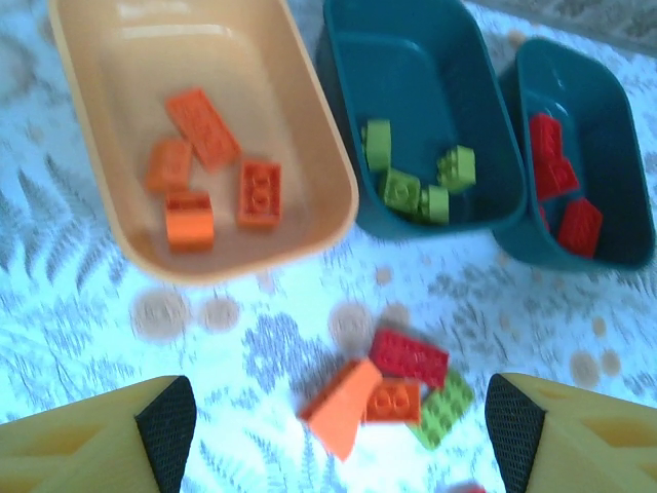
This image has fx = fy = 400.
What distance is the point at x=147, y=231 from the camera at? 29.4 cm
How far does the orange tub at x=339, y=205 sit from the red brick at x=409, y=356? 13.3 cm
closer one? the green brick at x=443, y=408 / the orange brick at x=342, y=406 The orange brick
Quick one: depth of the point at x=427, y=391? 33.6 cm
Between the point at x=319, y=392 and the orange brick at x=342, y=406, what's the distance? 3.2 cm
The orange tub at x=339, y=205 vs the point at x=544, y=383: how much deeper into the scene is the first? 21.8 cm
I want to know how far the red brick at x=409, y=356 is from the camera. 32.0 cm
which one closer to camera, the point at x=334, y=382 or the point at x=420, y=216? The point at x=334, y=382
